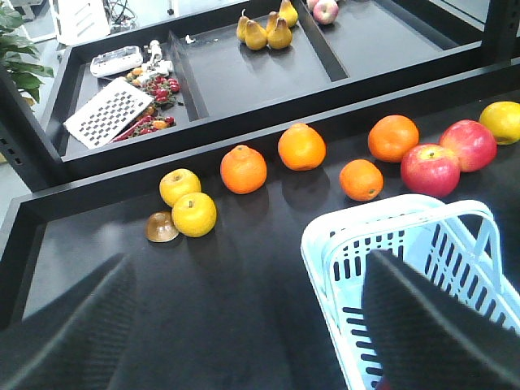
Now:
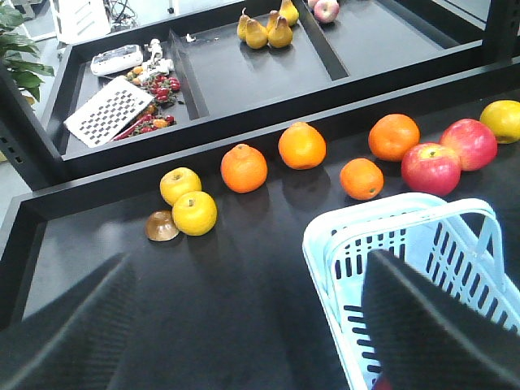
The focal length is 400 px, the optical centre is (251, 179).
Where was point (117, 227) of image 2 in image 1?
[117, 229]
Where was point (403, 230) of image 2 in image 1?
[401, 231]
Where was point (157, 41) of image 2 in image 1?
[156, 42]
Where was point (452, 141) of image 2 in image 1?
[452, 142]
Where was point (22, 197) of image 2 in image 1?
[21, 199]
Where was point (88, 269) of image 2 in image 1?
[88, 270]
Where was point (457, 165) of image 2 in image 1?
[456, 166]
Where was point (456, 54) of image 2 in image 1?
[455, 55]
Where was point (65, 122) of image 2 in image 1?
[65, 123]
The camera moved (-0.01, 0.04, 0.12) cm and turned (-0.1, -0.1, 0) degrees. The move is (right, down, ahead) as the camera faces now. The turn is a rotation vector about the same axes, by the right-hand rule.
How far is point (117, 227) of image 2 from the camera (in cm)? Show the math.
Match in image 1: (117, 229)
Lens distortion: small
With the camera's turn undone = (117, 229) rotated by (0.1, 0.1, 0) degrees = (118, 228)
Disparity in x = 118 - 117 = 1 px, too small to triangulate
Depth ≈ 79.5 cm
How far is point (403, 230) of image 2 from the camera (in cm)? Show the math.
Match in image 1: (401, 231)
Lens distortion: small
With the camera's turn undone = (401, 231) rotated by (0.1, 0.1, 0) degrees = (402, 230)
Disparity in x = 402 - 403 = -1 px, too small to triangulate
Depth ≈ 57.6 cm
